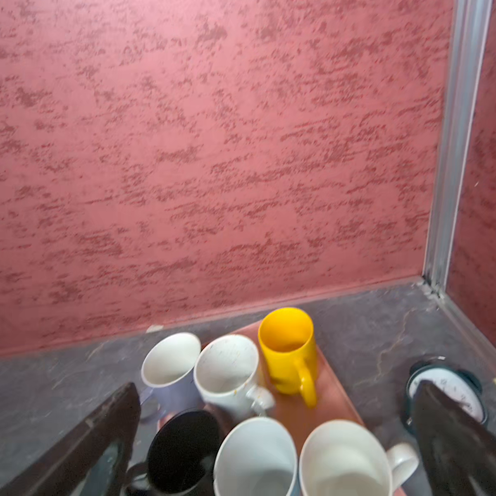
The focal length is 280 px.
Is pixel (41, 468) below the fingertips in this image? yes
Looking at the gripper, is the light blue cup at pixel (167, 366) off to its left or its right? left
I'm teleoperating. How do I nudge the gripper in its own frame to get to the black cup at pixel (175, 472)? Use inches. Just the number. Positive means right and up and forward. -4.3, -11.2, 4.6
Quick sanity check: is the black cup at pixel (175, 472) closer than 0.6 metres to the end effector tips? yes
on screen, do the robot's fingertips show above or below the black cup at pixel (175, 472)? above
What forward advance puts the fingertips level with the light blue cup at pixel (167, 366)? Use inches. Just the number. 9.5
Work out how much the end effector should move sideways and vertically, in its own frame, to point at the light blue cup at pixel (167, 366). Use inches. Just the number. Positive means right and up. -6.1, -10.4
